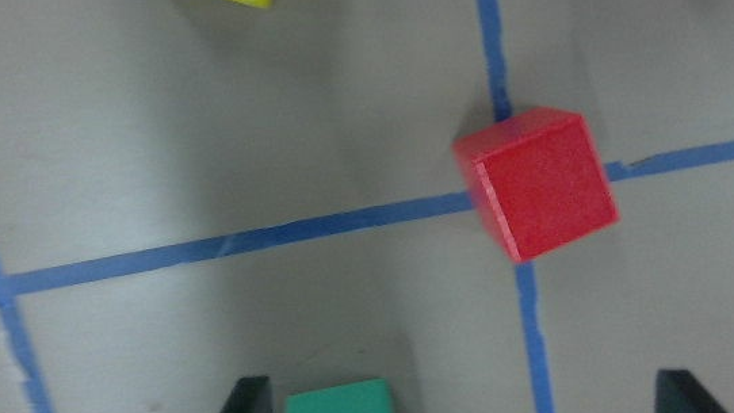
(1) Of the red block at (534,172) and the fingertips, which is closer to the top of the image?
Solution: The red block at (534,172).
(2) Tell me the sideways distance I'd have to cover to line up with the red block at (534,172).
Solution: Right by 4.2 centimetres.
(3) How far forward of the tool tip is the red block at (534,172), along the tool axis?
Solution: 12.3 centimetres.
